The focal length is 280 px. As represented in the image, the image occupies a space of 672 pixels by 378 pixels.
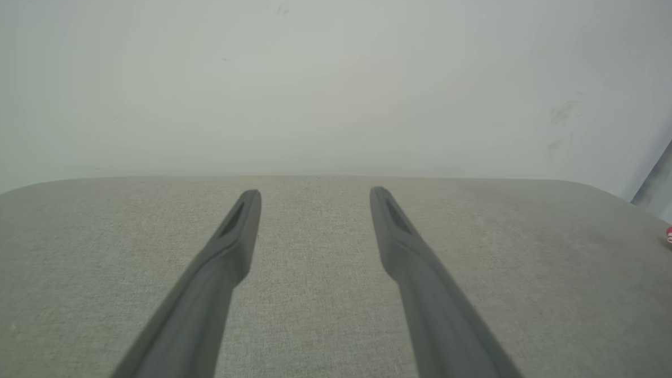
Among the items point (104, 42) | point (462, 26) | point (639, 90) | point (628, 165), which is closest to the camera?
point (104, 42)

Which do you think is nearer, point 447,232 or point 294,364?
point 294,364

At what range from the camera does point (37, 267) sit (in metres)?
0.24

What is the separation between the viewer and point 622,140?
81.8cm

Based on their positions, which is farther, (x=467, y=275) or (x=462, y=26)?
(x=462, y=26)

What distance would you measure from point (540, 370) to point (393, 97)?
514 mm

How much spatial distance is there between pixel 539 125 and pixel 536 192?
13.56 inches

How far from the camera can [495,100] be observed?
0.65m

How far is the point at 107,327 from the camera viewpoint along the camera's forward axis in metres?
0.20

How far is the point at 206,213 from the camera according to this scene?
336mm

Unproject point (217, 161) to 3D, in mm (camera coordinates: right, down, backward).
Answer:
(-256, -61, -591)

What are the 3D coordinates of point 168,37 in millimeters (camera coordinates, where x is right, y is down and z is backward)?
(-293, -266, -458)

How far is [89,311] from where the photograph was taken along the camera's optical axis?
21.0 centimetres

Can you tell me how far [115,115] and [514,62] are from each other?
851mm

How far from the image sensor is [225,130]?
22.10 inches

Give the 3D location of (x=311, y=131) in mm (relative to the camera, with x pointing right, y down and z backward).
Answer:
(-53, -127, -600)

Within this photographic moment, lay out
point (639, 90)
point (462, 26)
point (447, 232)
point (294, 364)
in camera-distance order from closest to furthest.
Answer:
point (294, 364), point (447, 232), point (462, 26), point (639, 90)

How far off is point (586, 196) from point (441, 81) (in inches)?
13.78

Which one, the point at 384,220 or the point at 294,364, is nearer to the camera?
the point at 384,220

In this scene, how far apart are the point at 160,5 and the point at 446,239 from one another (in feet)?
1.87

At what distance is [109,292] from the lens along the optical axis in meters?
0.23

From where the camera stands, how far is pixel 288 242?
11.86 inches

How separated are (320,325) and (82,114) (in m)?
0.60
